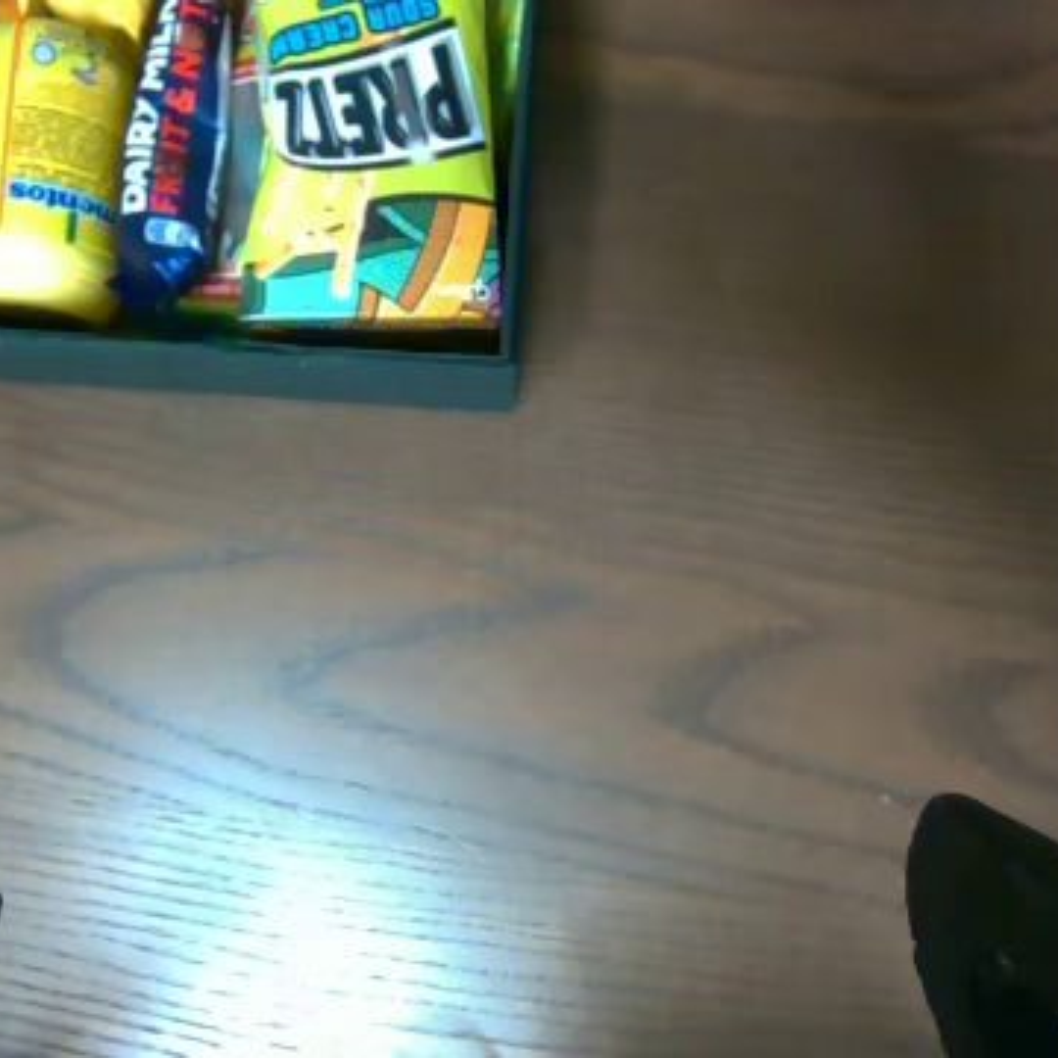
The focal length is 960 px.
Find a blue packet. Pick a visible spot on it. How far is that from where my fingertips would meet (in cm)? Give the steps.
Where the fingertips would meet: at (427, 875), depth ≈ 9.5 cm
Blue packet: at (180, 107), depth ≈ 30.5 cm
Ahead = object depth − fingertip depth = 30.5 − 9.5 = 21.0 cm
Right of the fingertips ≈ -8.0 cm
Down from the fingertips ≈ -16.9 cm
Distance = √(ahead² + right² + down²) = √(21.0² + (-8.0)² + (-16.9)²) = 28.1 cm
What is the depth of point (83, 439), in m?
0.355
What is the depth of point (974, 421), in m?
0.334
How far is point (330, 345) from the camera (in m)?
0.307
